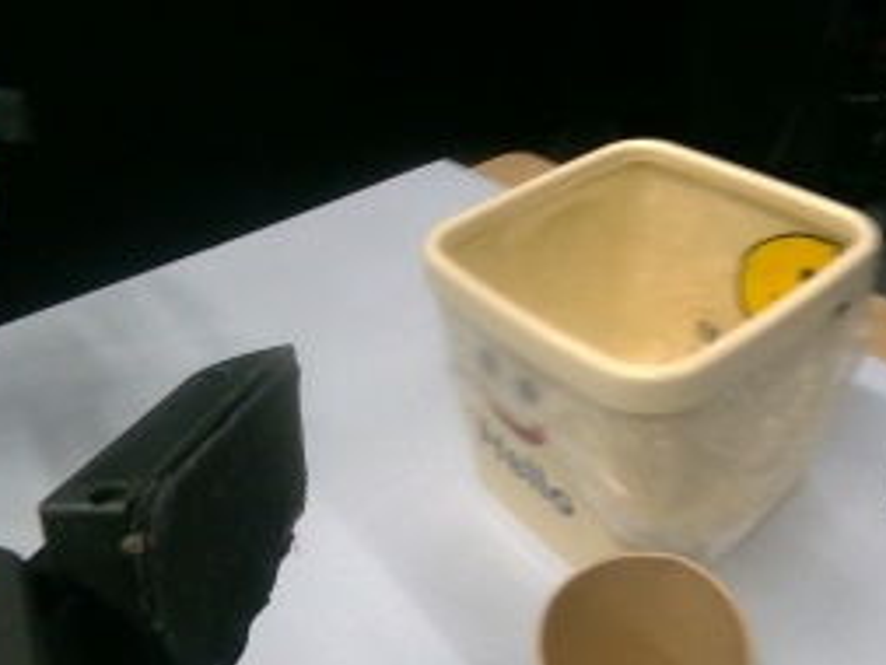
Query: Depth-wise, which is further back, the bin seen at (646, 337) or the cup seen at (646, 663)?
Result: the bin
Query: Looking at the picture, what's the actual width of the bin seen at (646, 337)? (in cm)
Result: 18.6 centimeters
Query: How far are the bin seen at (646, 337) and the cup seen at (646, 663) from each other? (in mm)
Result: 203 millimeters
